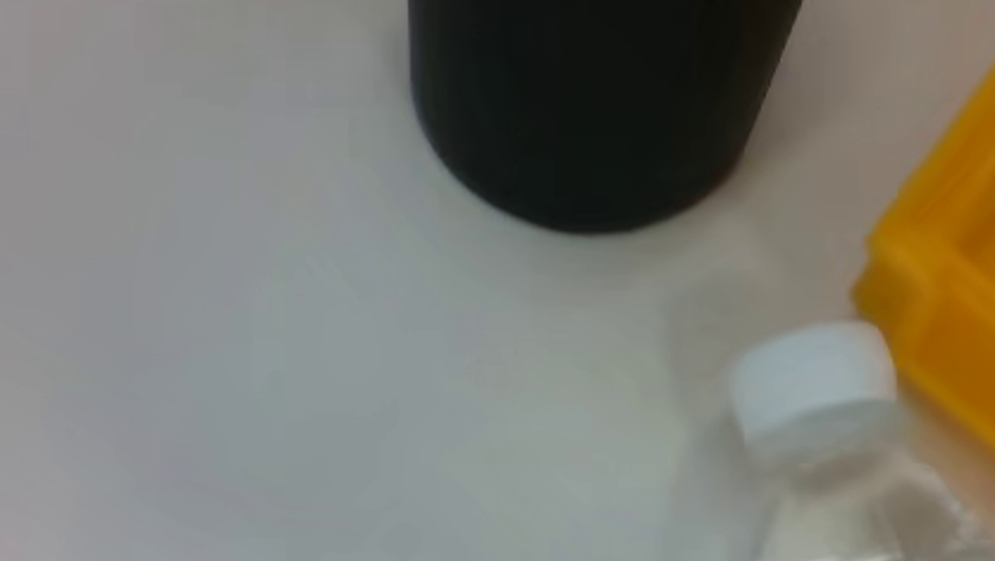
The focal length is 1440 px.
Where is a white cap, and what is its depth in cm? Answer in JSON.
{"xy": [800, 390], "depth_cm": 26.4}
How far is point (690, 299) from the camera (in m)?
0.317
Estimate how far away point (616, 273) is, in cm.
31.7
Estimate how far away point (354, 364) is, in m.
0.303
